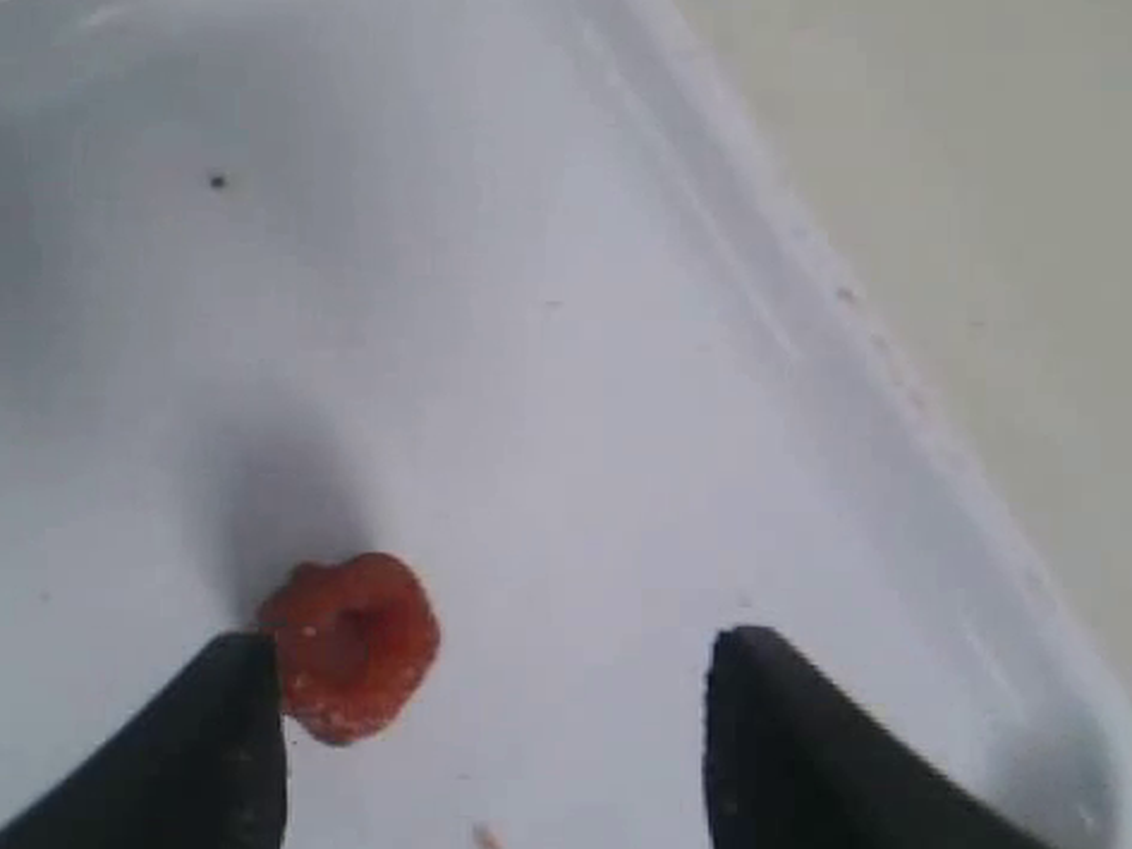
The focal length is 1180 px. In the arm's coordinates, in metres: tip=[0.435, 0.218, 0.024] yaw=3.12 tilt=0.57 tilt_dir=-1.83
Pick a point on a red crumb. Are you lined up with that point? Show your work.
Red crumb: at (353, 625)
Where the gripper would land: (439, 691)
Error right in the picture ≈ -0.013 m
Error up in the picture ≈ 0.009 m
Picture right, in the arm's axes = (cos(yaw), sin(yaw)) = (cos(3.12), sin(3.12)) = (-1.000, 0.022)
Picture up, in the arm's axes = (-sin(yaw), cos(yaw)) = (-0.022, -1.000)
Move = error right · picture right + error up · picture up = -0.013 · (-1.000, 0.022) + 0.009 · (-0.022, -1.000) = (0.013, -0.009) m
Target = tip + move = (0.435, 0.218) + (0.013, -0.009) = (0.448, 0.209) m
Length of the move = √(0.013² + (-0.009)²) = 0.016 m
Lined up (within 0.02 m)? 0.016 < 0.02, so yes
